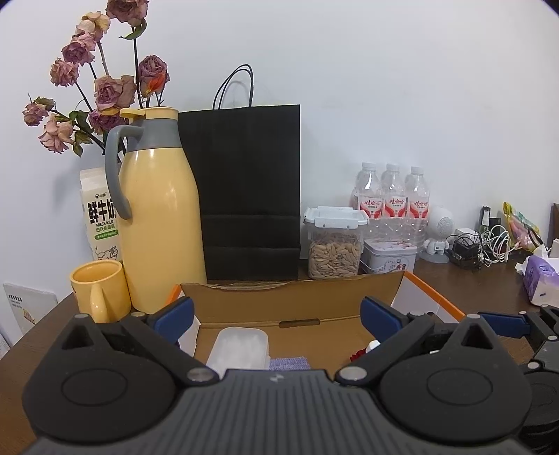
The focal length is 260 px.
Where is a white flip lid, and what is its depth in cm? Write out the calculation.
Position in the image: (323, 217)
Edge pixels: (304, 216), (368, 219)
Size in the image = √((368 - 304)² + (219 - 216)²) = 64 px
Real size ≈ 12.0 cm
Depth = focal length · real size / size in the image = 260 · 12.0 / 64 = 48.8 cm
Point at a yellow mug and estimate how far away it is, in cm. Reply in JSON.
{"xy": [100, 286], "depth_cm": 30.1}
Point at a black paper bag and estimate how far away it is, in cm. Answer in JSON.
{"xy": [243, 154], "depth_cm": 45.2}
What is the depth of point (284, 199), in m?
0.465
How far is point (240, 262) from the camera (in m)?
0.497
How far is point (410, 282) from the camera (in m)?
0.338
